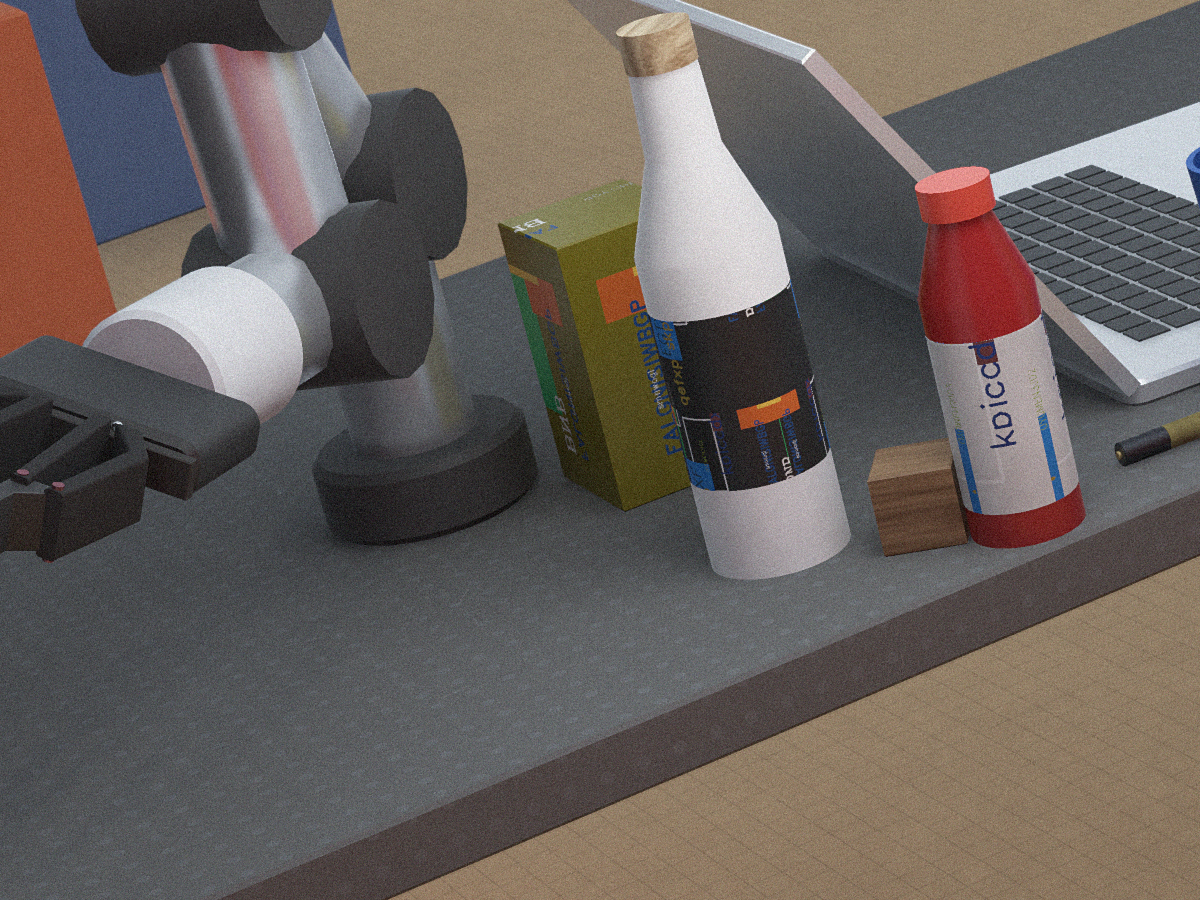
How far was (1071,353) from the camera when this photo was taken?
65.77 inches

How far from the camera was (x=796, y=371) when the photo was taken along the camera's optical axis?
61.46 inches

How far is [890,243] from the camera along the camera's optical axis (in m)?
1.79

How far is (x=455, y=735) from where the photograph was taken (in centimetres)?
150.4

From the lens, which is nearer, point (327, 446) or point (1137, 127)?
point (327, 446)

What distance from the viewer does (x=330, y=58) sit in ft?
5.41

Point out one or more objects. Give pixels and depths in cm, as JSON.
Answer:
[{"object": "bottle", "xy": [726, 326], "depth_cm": 154.2}, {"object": "block", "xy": [917, 498], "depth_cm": 155.7}]

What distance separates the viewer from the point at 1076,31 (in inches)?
194.22

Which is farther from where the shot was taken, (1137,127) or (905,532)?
(1137,127)

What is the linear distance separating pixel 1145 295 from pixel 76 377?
525 millimetres

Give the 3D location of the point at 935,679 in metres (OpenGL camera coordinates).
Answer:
(0.274, -0.187, -3.126)

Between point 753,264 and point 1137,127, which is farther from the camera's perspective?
point 1137,127

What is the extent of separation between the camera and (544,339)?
67.36 inches

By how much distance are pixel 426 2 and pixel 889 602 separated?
4.63 m

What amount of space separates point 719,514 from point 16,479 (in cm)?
31.7

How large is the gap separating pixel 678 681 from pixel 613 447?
0.678 ft

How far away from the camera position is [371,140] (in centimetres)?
167.1

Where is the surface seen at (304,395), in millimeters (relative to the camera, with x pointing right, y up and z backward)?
(-152, 28, -1971)
